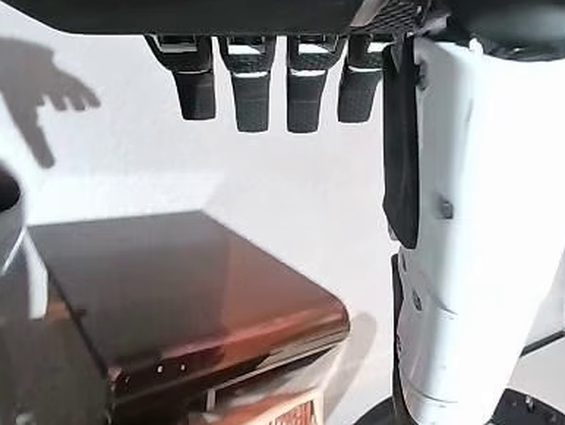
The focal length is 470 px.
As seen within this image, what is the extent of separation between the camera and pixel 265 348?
465mm

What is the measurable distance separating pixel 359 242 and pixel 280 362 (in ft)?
1.92

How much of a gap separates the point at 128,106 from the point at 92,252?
0.24 metres

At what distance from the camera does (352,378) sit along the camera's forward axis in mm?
1082

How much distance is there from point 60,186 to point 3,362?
9.43 inches

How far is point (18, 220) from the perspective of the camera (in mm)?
620

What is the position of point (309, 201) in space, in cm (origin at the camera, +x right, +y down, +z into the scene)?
(5.3, -2.4, 93.7)

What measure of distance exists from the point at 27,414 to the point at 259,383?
1.259 feet

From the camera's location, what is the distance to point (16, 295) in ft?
2.08

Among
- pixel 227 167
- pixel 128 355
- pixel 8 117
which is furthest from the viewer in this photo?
pixel 227 167

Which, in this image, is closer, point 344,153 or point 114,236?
point 114,236

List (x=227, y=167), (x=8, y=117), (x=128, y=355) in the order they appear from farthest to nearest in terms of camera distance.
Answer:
(x=227, y=167) → (x=8, y=117) → (x=128, y=355)

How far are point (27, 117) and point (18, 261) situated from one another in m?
0.19

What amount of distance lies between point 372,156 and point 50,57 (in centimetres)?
66.2

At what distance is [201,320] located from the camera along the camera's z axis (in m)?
0.46

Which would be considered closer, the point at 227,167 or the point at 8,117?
the point at 8,117

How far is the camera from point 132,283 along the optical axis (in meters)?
0.51

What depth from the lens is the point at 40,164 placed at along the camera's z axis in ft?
2.05

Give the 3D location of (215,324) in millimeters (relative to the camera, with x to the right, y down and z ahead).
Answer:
(-64, 104, 455)

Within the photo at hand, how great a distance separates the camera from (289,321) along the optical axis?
0.49 metres

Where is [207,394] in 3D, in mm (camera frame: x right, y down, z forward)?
(-68, 161, 437)

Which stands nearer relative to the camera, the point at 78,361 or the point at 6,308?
the point at 78,361

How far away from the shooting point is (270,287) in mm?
540
